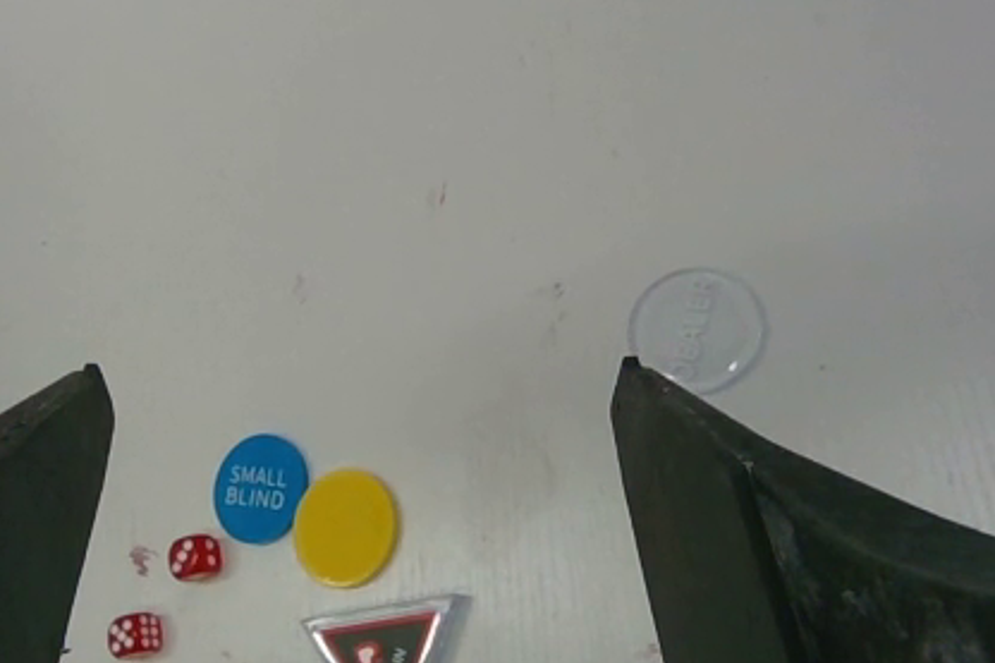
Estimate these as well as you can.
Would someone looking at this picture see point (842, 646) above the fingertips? No.
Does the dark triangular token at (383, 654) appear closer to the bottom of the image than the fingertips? Yes.
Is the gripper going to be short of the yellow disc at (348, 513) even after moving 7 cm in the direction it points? Yes.
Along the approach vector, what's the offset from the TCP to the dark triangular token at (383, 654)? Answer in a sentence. The dark triangular token at (383, 654) lies ahead of the gripper tips, along the gripper axis, by 4 cm.
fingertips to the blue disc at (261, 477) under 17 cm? No.
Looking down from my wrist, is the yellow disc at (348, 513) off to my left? Yes.
